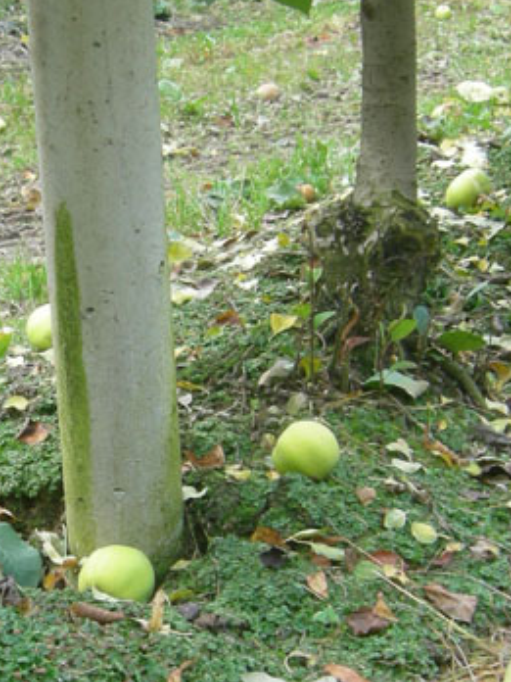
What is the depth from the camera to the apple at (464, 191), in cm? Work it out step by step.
Edges: (466, 168), (466, 213)
Actual size parallel to the image plane ≈ 6.8 cm
Size in pixels = 213 - 168 = 45 px
Focal length ≈ 1720 px
Depth = focal length * actual size / size in pixels = 1720 * 6.8 / 45 = 259.9 cm
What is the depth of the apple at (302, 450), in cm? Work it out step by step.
Edges: (271, 453), (340, 453)
Actual size parallel to the image plane ≈ 7.9 cm
Size in pixels = 340 - 271 = 69 px
Depth = focal length * actual size / size in pixels = 1720 * 7.9 / 69 = 196.9 cm
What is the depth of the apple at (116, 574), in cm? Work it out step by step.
Edges: (77, 575), (155, 574)
Actual size parallel to the image plane ≈ 8.0 cm
Size in pixels = sqrt((155 - 77)^2 + (575 - 574)^2) = 78 px
Depth = focal length * actual size / size in pixels = 1720 * 8.0 / 78 = 176.4 cm
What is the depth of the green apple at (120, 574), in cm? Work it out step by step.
Edges: (77, 575), (155, 575)
Actual size parallel to the image plane ≈ 8.0 cm
Size in pixels = 155 - 77 = 78 px
Depth = focal length * actual size / size in pixels = 1720 * 8.0 / 78 = 176.4 cm
